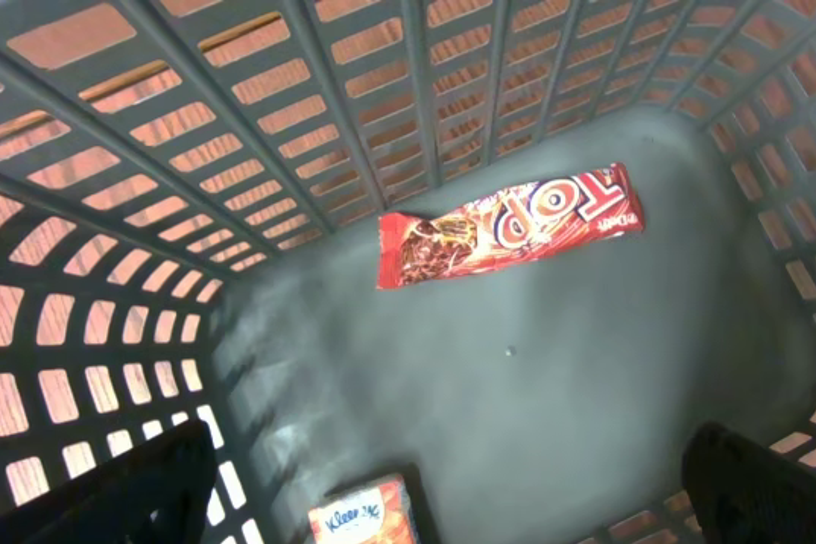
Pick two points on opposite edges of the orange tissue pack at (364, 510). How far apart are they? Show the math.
Real size ≈ 5.8 cm
Opposite edges: (309, 510), (412, 510)
Size in pixels = 412 - 309 = 103 px
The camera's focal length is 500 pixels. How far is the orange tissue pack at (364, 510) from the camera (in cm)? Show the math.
Depth = focal length * real size / size in pixels = 500 * 5.8 / 103 = 28.2 cm
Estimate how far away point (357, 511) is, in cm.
27.5
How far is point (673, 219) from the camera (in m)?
0.325
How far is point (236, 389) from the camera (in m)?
0.310
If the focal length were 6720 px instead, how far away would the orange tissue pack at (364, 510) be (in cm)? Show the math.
Depth = focal length * real size / size in pixels = 6720 * 5.8 / 103 = 378.4 cm
